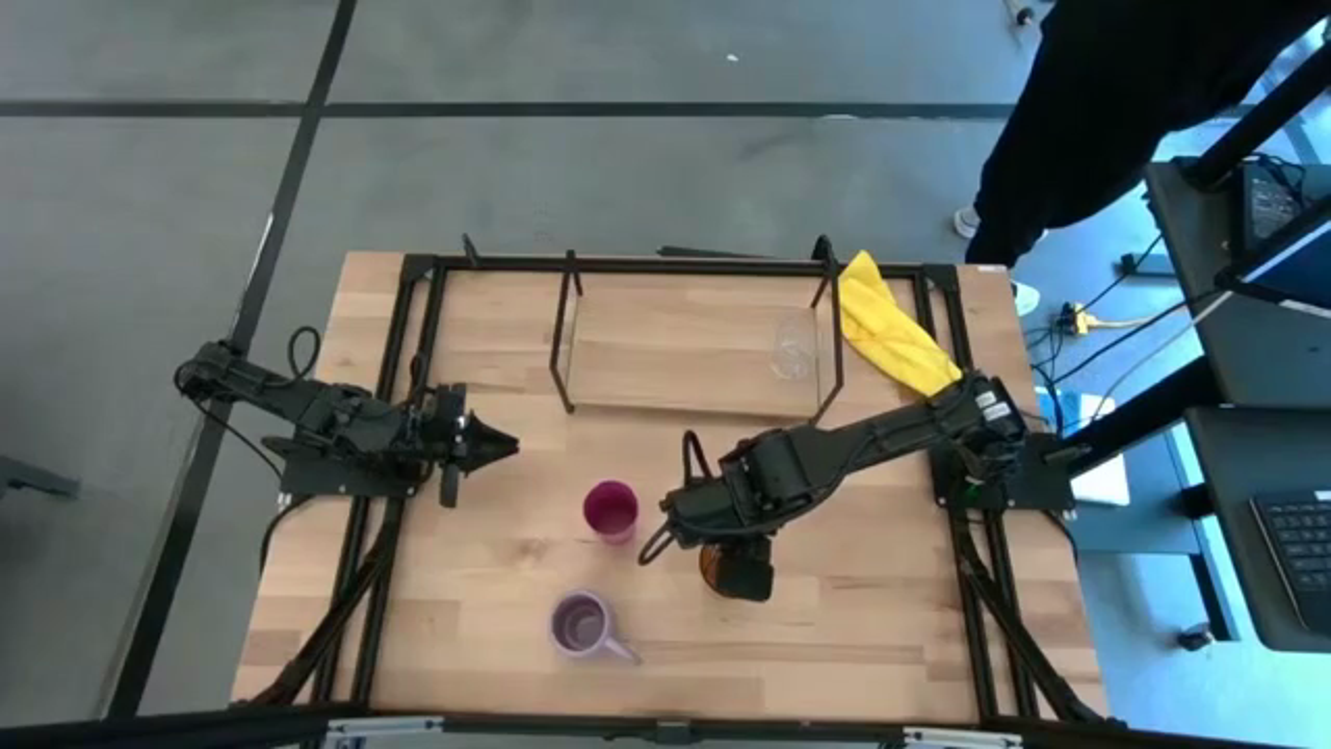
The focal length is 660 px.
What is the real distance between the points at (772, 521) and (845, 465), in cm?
8.5
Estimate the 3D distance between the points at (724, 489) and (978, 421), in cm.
24.8
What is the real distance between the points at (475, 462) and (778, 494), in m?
0.471
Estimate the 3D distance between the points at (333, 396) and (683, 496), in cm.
48.6
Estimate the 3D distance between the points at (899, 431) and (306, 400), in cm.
71.3
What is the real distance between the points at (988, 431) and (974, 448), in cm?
2.8
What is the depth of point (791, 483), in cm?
59.7
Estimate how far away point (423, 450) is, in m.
0.864
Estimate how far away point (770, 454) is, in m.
0.610
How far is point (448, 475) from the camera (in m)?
0.825
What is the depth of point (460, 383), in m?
0.936
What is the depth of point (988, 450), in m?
0.663
